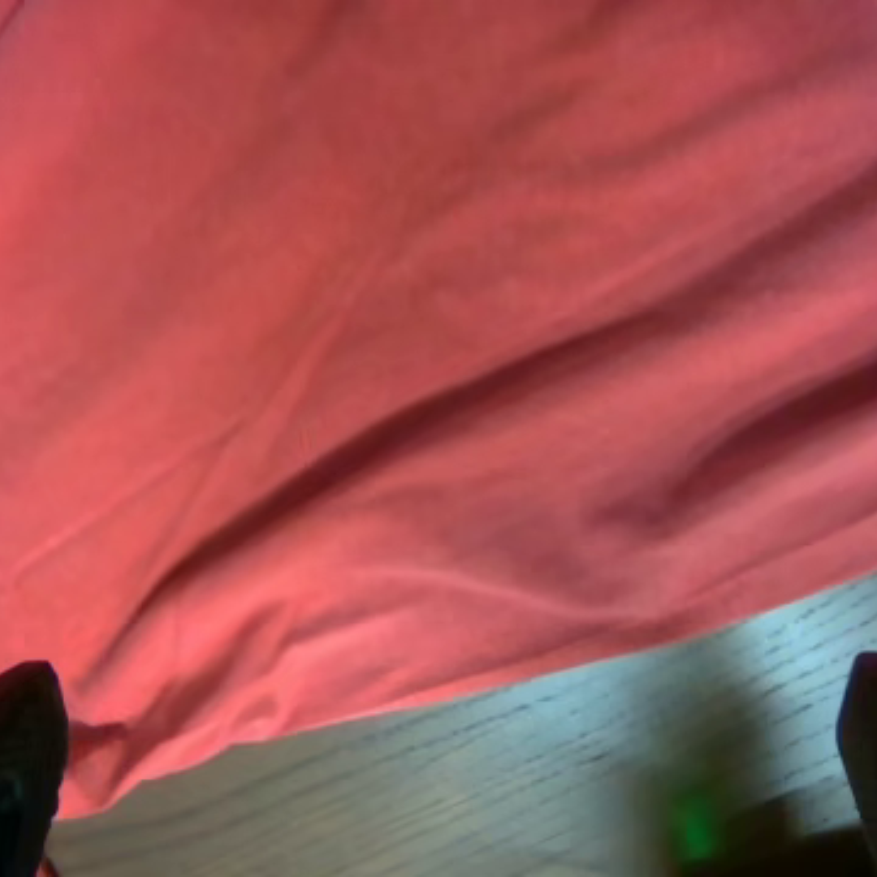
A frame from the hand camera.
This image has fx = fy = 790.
How much approach distance remains between the fingertips and the red cloth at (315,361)? (Unit: inches)
I'd say 5.7 inches.
Whether the red cloth is to the gripper's right.
No
